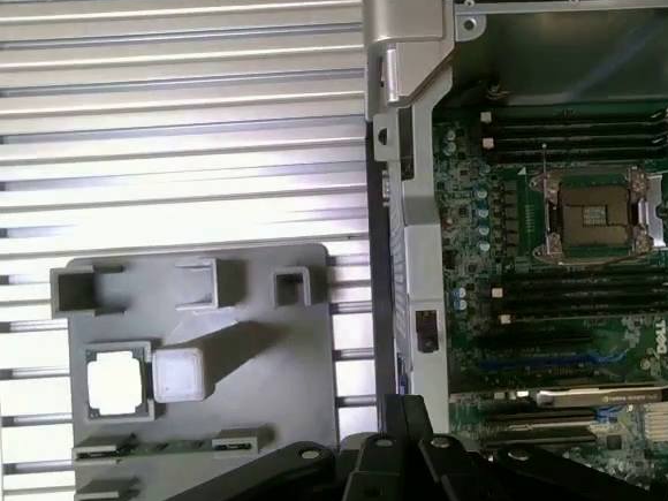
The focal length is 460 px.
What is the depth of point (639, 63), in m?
0.301
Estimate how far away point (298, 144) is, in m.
0.380
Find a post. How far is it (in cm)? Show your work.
Pixel: (183, 376)
Edge pixels: (176, 350), (180, 401)
Apparent size = √((180 - 176)² + (401 - 350)²) = 51 px
True size ≈ 2.7 cm
Distance = focal length · true size / apparent size = 460 · 2.7 / 51 = 24.4 cm
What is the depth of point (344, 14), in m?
0.387
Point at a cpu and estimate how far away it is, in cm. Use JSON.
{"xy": [115, 381], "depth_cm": 35.5}
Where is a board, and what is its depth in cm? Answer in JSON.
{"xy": [576, 333], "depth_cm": 36.1}
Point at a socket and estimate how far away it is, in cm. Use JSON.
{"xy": [593, 214], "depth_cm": 36.1}
